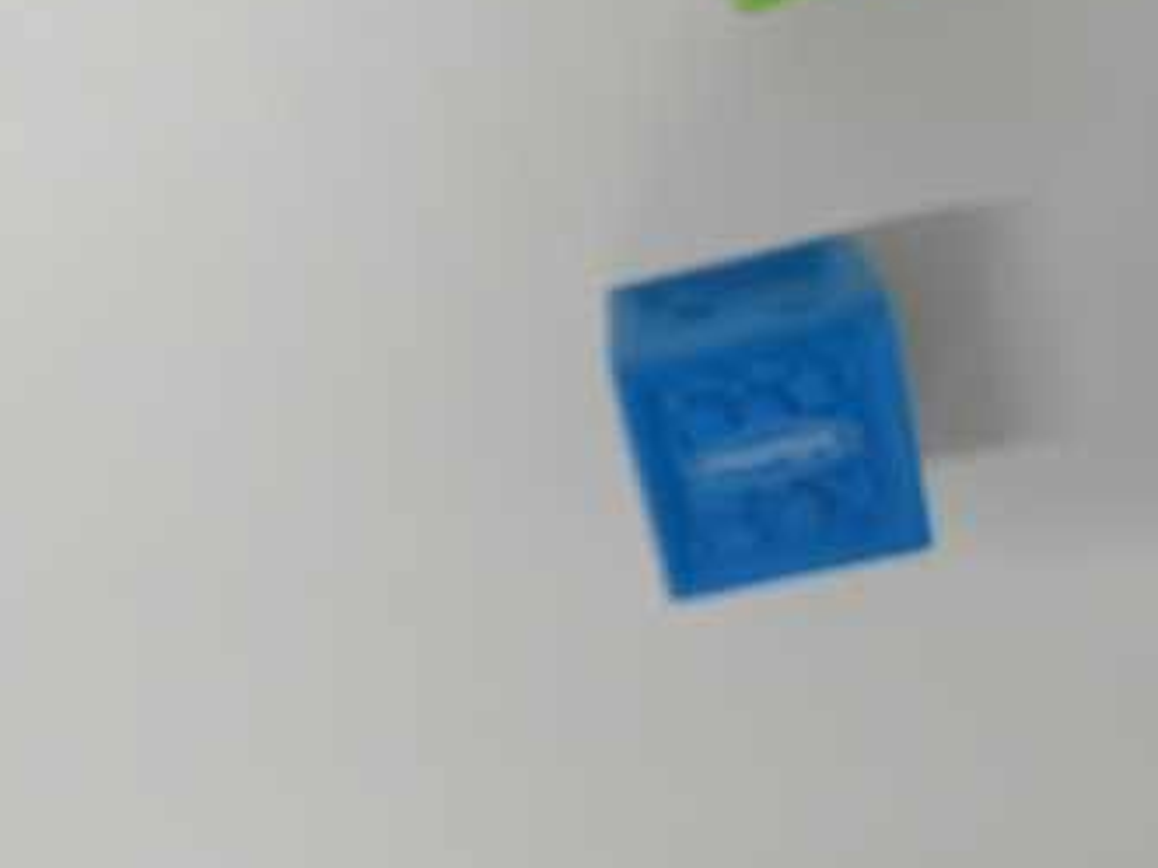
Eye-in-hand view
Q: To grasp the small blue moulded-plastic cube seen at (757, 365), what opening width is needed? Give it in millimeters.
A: Around 52 millimeters, I'd say.
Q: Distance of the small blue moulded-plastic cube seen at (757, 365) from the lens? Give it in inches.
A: Somewhere near 13.2 inches.
